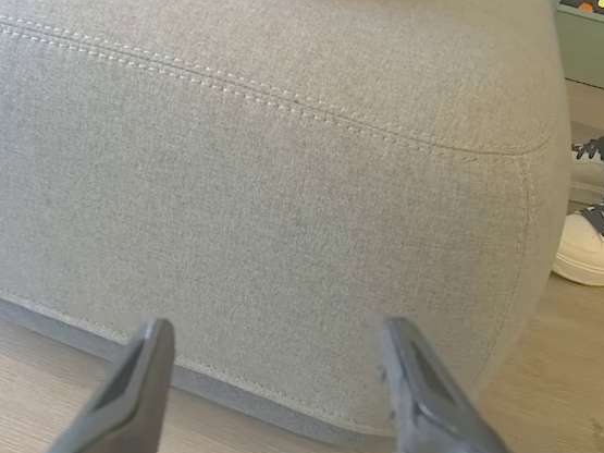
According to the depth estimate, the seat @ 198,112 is 30.7 cm from the camera.
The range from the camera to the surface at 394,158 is 29.3 cm.
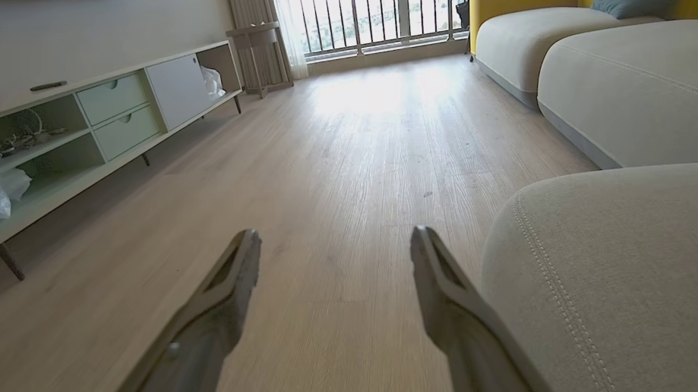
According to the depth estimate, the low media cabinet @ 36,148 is 116.9 cm from the camera.
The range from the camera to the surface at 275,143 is 183.5 cm.
